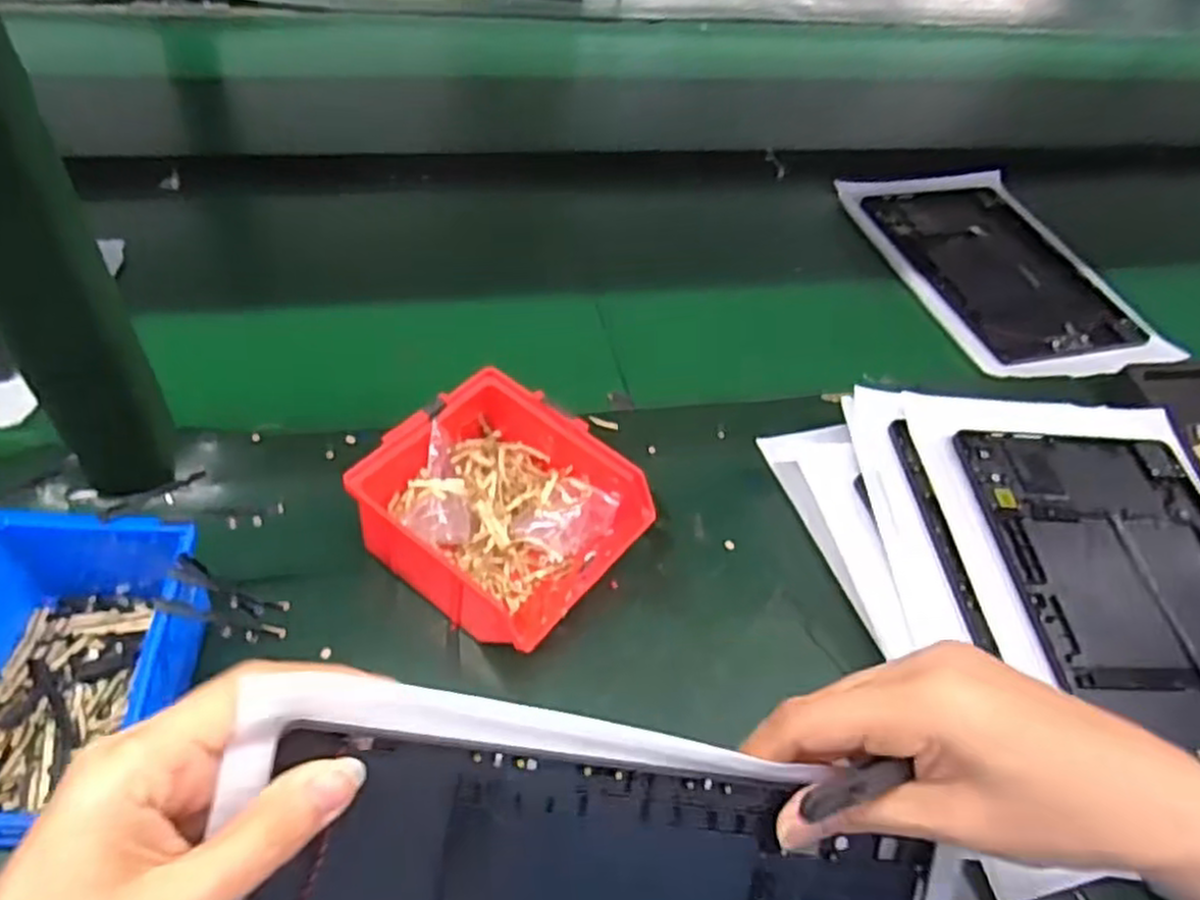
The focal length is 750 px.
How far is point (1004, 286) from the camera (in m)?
0.695
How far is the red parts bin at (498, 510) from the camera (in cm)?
43.5
